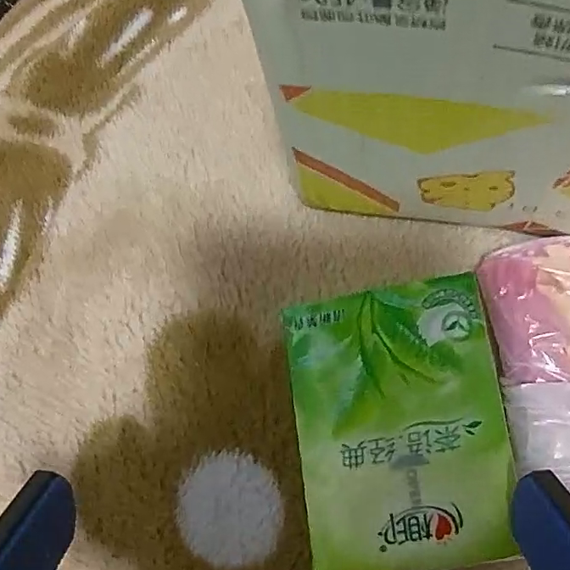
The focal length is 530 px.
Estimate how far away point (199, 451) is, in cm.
15.4
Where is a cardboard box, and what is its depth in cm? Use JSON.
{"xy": [492, 83], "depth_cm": 8.8}
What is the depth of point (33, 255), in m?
0.183
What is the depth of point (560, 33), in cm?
7.0
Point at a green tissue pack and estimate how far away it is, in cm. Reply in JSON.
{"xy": [402, 432], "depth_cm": 11.9}
